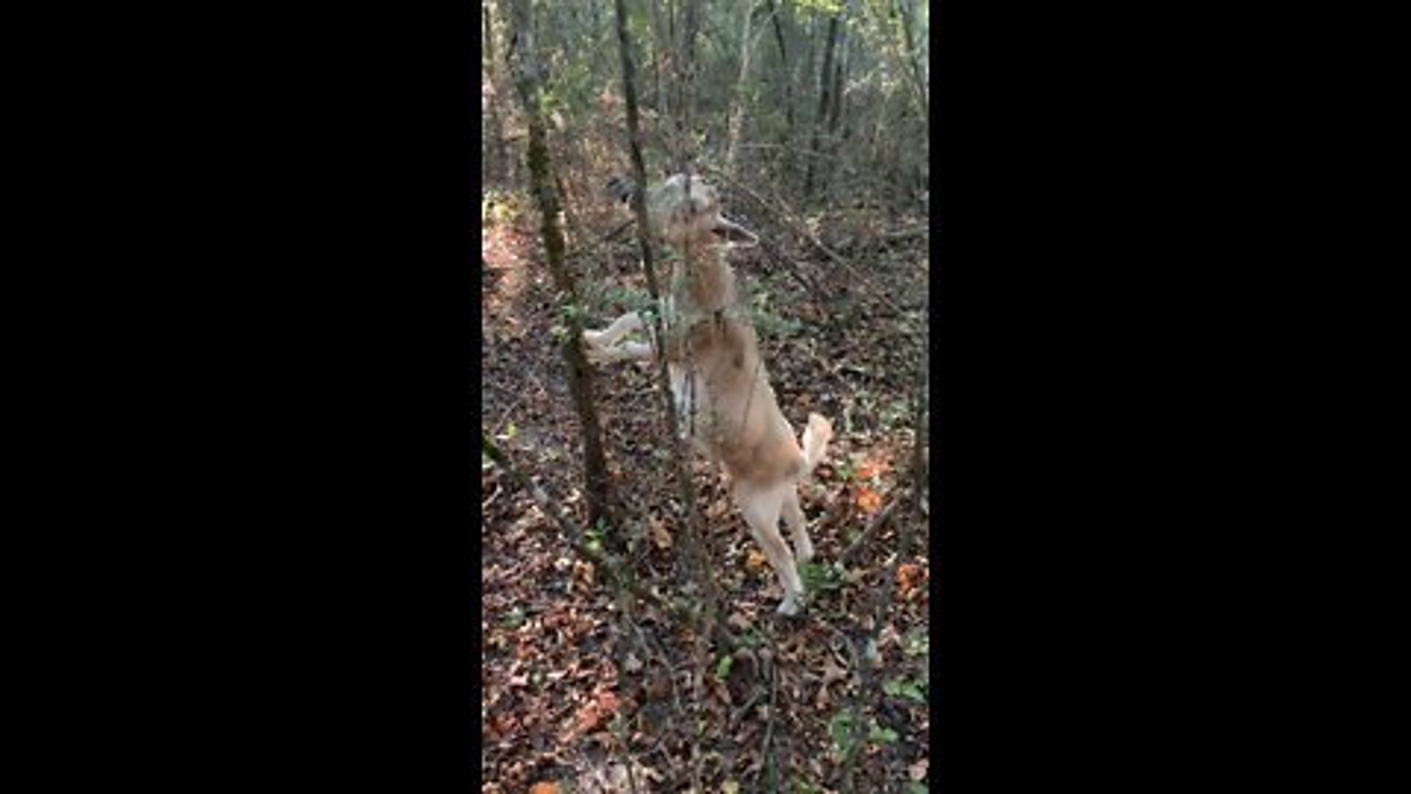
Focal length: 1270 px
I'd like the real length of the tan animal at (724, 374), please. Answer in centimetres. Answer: around 146.9 centimetres
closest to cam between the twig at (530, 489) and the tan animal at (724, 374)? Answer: the twig
